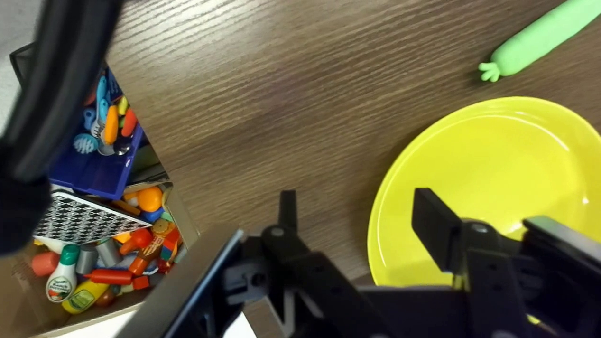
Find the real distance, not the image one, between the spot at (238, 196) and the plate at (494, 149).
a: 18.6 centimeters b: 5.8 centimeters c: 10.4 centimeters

a

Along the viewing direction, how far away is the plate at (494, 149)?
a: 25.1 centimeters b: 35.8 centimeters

a

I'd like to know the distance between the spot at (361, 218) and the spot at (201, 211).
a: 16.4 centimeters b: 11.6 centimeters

b

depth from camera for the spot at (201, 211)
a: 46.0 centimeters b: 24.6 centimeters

b

